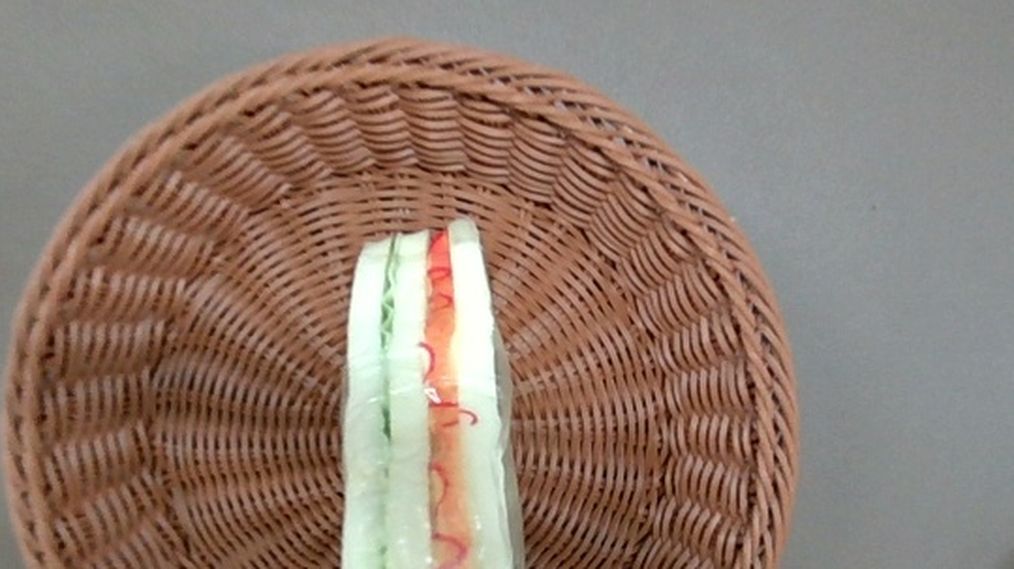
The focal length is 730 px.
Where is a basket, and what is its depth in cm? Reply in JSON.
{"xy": [169, 415], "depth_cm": 30.9}
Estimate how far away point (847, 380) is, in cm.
32.1
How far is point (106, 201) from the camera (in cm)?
25.6
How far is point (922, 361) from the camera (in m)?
0.320
